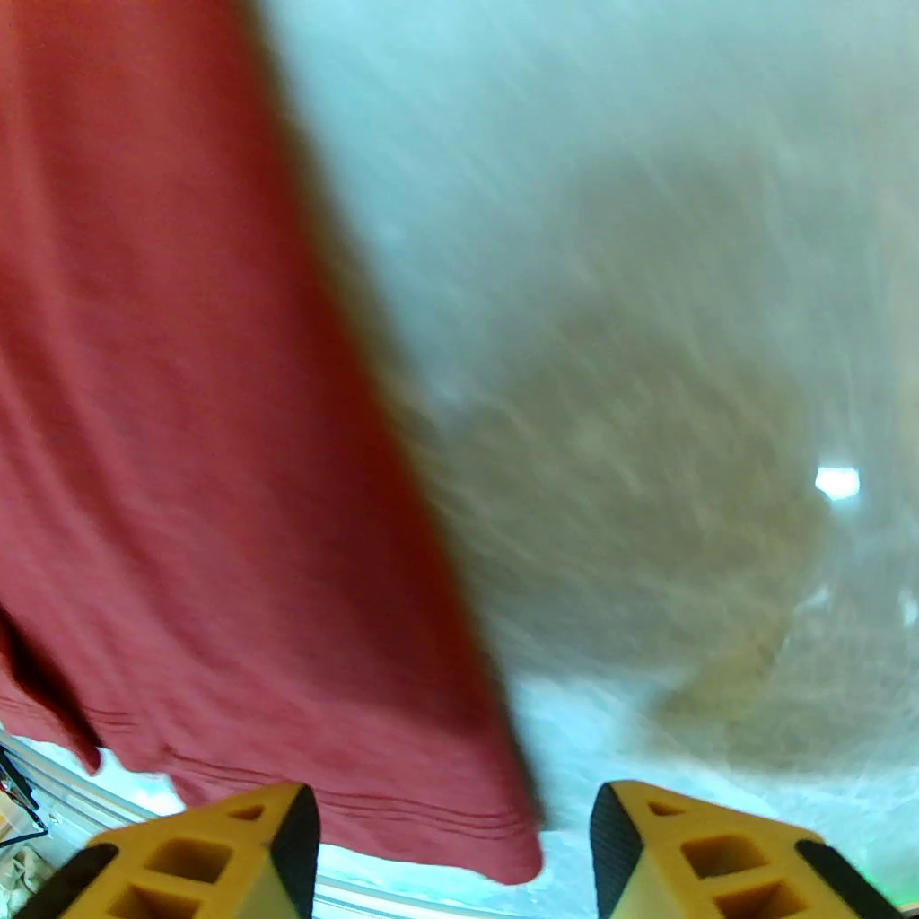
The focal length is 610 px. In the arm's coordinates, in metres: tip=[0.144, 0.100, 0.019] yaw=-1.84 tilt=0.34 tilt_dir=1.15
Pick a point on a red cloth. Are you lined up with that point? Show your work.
Red cloth: at (149, 486)
Where the gripper would land: (475, 735)
Offset right in the picture ~ -0.065 m
Offset up in the picture ~ 0.039 m
Picture right, in the arm's axes = (cos(yaw), sin(yaw)) = (cos(-1.84), sin(-1.84)) = (-0.266, -0.964)
Picture up, in the arm's axes = (-sin(yaw), cos(yaw)) = (0.964, -0.266)
Move = offset right * picture right + offset up * picture up = -0.065 * (-0.266, -0.964) + 0.039 * (0.964, -0.266) = (0.055, 0.052) m
Target = tip + move = (0.144, 0.100) + (0.055, 0.052) = (0.199, 0.152) m
Distance to move = sqrt(0.055**2 + 0.052**2) = 0.076 m
Lined up (within 0.02 m)? 0.076 >= 0.02, so no
